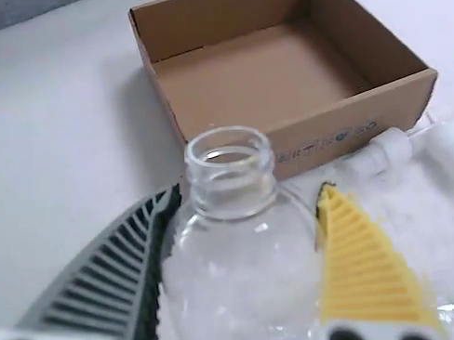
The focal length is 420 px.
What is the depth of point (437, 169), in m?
0.268
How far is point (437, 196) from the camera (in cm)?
25.5
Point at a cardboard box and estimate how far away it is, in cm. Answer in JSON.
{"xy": [340, 128], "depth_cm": 24.9}
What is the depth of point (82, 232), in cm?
26.5
